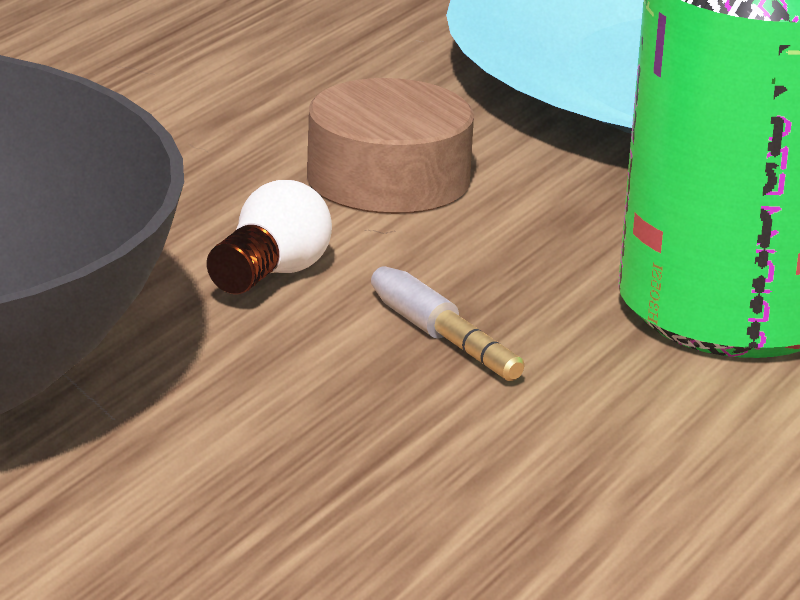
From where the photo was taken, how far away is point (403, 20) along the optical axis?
2.878 ft

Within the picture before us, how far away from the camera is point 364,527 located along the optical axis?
1.986 feet

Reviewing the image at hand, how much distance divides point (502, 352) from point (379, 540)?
8.0 centimetres

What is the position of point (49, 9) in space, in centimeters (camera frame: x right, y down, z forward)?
(-11.0, -9.1, 87.2)

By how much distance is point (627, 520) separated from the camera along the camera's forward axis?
2.010ft

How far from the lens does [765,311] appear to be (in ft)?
2.203

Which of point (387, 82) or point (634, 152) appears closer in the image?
point (634, 152)

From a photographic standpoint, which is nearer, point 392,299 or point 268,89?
point 392,299

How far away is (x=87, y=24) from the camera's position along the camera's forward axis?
2.828 feet

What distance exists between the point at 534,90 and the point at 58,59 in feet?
0.491

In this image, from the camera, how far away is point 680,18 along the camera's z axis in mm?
649

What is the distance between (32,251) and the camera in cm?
68.2

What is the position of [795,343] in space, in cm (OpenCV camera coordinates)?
(9.6, 1.1, 67.8)

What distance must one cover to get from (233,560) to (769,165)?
162mm

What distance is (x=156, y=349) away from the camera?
674mm

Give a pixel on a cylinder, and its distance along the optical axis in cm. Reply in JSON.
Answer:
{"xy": [389, 145], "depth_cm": 73.9}

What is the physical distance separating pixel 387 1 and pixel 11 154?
22.7 centimetres

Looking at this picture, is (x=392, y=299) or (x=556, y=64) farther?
(x=556, y=64)
